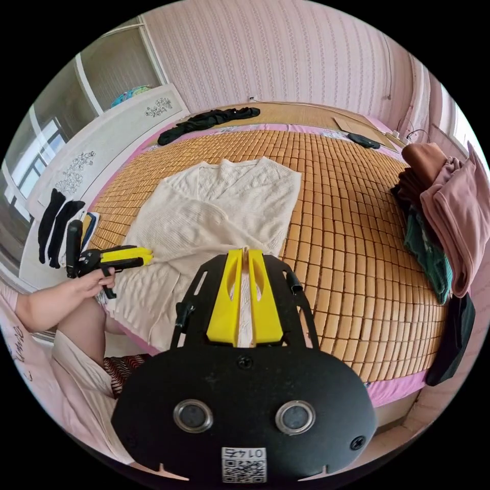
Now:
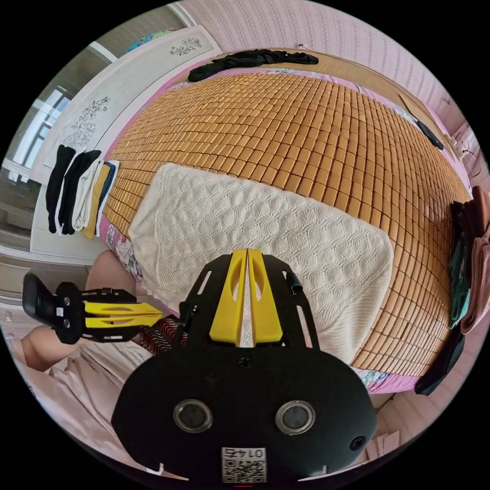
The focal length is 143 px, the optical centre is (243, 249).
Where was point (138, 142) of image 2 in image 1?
[115, 198]
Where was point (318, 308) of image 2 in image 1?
hidden
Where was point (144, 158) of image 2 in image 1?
[117, 213]
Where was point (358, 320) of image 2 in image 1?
hidden
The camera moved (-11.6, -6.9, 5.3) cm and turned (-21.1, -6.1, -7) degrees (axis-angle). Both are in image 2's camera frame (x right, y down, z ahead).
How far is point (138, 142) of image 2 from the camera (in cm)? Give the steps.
Same point in image 1: (115, 198)
Lens distortion: too large to triangulate
Estimated depth ~ 40.1 cm
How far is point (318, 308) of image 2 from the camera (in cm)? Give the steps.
Same point in image 1: hidden, so can't triangulate
Estimated depth ~ 15.6 cm
